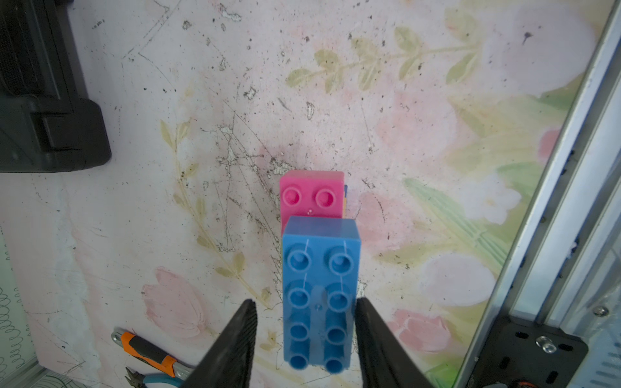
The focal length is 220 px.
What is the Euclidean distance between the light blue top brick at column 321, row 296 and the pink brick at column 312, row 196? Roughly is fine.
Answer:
0.04m
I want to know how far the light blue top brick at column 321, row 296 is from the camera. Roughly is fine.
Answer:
0.09m
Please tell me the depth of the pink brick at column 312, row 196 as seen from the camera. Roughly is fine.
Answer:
0.10m
